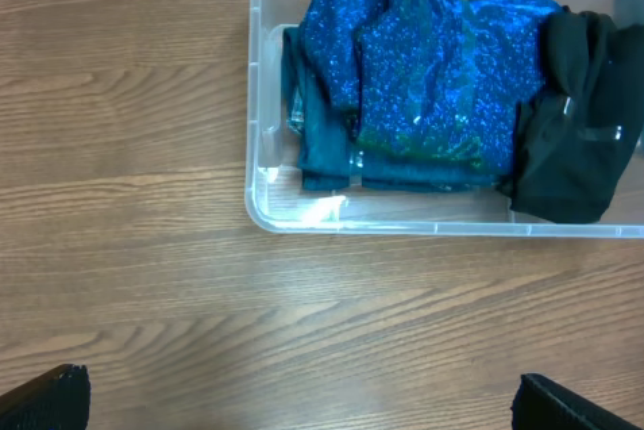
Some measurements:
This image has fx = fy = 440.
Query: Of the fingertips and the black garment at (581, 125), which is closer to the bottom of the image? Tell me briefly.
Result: The fingertips are closer to the bottom edge than the black garment at (581, 125).
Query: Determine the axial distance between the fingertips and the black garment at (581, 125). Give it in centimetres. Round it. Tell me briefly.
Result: 34 centimeters more.
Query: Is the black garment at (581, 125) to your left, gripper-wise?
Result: No
